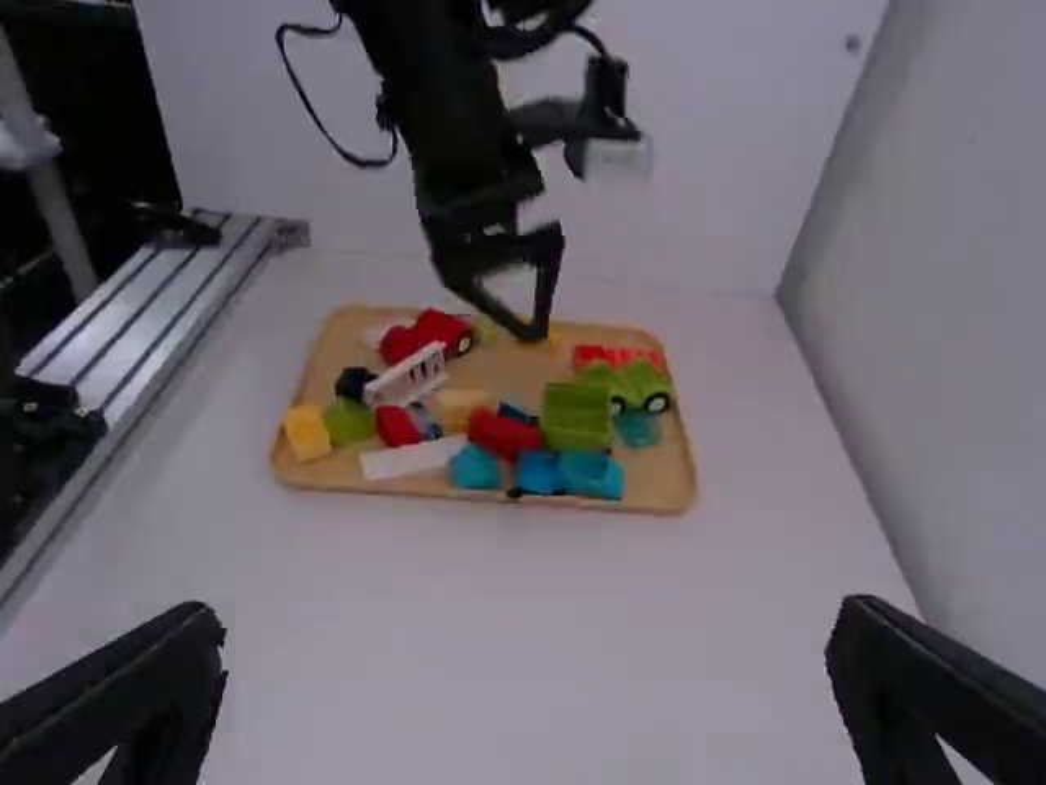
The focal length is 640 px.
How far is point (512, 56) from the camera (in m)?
0.31
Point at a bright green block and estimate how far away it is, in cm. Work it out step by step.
Position in the image: (347, 417)
Endpoints: (325, 426), (373, 414)
Size in pixels = sqrt((373 - 325)^2 + (426 - 414)^2) = 49 px
True size ≈ 4.3 cm
Distance from the camera = focal length * true size / size in pixels = 640 * 4.3 / 49 = 56.2 cm
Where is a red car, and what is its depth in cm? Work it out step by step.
Position in the image: (433, 326)
Endpoints: (381, 339), (474, 331)
Size in pixels = sqrt((474 - 381)^2 + (339 - 331)^2) = 93 px
True size ≈ 9.9 cm
Distance from the camera = focal length * true size / size in pixels = 640 * 9.9 / 93 = 68.1 cm
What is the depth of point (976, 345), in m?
0.51
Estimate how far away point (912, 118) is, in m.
0.63
